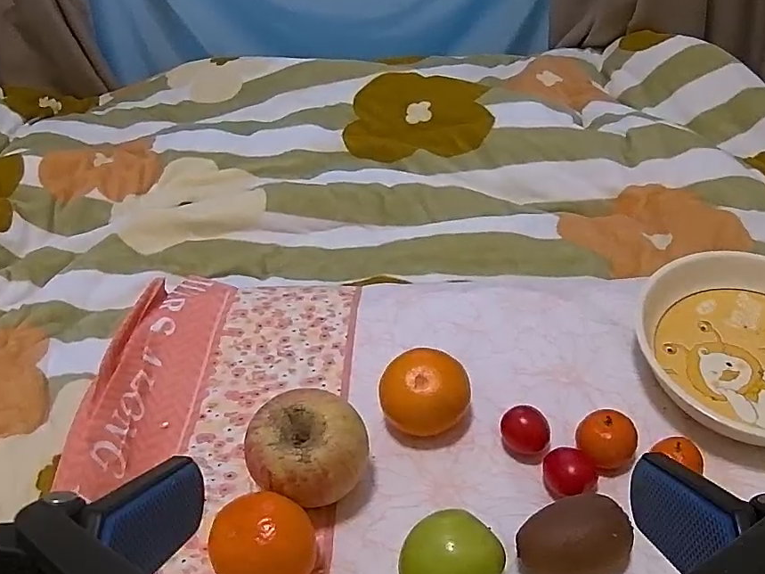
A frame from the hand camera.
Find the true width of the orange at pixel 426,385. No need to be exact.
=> 6 cm
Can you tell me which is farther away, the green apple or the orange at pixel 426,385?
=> the orange
